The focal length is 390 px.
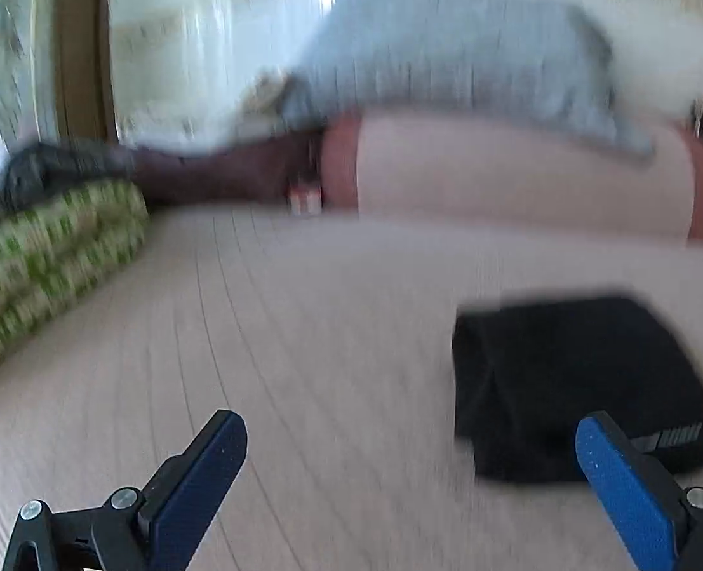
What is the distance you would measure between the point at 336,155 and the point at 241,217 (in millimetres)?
206

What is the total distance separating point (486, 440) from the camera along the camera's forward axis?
196 mm

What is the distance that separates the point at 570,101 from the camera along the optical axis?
492mm

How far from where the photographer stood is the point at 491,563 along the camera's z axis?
0.158 meters

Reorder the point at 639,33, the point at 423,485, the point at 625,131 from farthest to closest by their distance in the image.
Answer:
the point at 639,33
the point at 625,131
the point at 423,485

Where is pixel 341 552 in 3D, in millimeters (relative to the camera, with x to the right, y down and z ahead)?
(-11, 145, 177)

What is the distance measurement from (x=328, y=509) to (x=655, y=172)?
68.0 centimetres

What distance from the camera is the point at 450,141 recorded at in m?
0.611

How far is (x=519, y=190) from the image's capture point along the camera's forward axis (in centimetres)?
58.5

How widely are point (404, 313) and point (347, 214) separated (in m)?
0.337

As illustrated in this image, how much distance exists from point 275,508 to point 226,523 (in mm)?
33

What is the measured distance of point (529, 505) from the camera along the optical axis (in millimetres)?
186

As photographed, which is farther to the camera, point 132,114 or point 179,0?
point 179,0

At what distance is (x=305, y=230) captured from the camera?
0.622m

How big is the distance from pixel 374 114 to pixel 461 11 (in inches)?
10.67

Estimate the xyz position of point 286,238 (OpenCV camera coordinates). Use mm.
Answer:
(-102, -73, 599)

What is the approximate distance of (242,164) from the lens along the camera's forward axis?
0.668m

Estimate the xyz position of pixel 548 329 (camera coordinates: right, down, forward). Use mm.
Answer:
(139, 31, 249)

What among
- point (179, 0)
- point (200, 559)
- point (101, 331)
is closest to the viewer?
point (200, 559)

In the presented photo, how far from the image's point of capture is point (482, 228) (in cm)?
59.8

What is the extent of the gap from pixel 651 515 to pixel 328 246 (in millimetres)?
527

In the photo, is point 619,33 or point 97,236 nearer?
point 97,236

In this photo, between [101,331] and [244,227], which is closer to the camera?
[101,331]
